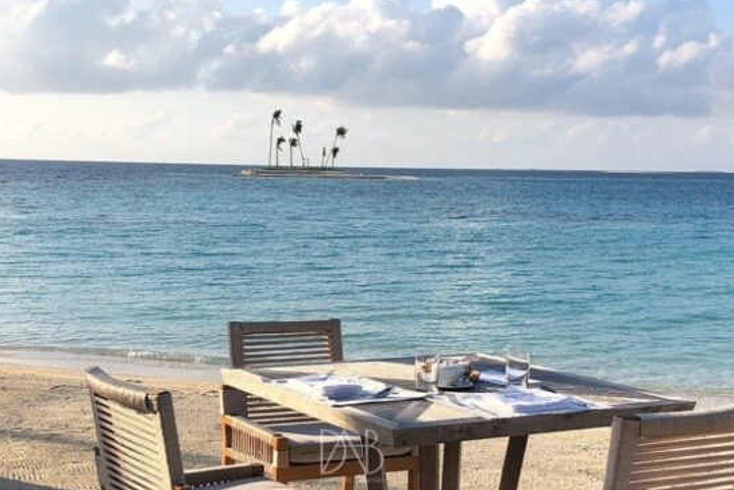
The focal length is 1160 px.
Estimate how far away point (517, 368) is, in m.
4.246
